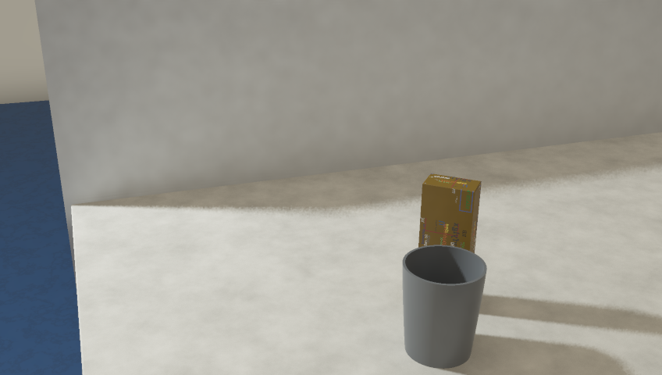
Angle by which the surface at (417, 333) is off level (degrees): 85°
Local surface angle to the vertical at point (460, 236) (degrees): 0°
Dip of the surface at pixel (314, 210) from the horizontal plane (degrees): 0°
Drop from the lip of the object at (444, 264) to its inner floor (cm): 10.4cm
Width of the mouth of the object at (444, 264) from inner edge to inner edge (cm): 8.4cm
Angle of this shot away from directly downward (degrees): 67°
